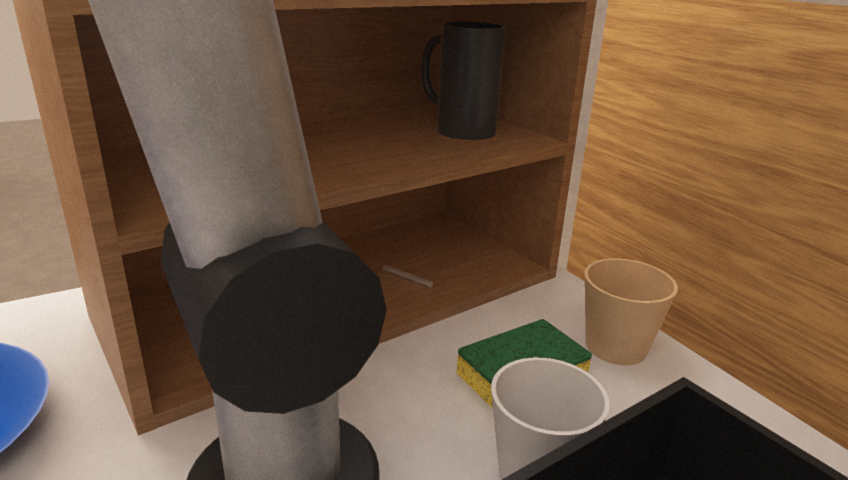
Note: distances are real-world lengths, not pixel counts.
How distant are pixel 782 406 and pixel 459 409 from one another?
499 mm

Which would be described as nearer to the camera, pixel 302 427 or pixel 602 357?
pixel 302 427

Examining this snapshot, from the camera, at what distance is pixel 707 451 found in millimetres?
417

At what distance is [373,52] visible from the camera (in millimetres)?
699

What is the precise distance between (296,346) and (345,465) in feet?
0.474

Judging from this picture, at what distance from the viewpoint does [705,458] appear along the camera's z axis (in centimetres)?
42.0

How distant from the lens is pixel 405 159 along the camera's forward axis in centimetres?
57.8

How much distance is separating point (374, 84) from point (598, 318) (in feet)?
1.212

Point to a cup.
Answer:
(622, 318)

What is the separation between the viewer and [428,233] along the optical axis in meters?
0.794

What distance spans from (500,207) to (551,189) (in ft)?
0.302

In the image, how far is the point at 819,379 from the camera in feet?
2.368

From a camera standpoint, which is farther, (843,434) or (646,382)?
(843,434)

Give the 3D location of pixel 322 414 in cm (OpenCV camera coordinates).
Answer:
(-5.9, 10.2, 35.7)

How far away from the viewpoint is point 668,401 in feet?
1.349

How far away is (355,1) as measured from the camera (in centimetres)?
44.6

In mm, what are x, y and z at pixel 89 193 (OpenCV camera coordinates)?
(-213, -30, 387)

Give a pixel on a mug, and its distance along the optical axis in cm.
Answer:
[466, 78], 61.8 cm

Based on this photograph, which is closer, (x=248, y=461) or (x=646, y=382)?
(x=248, y=461)
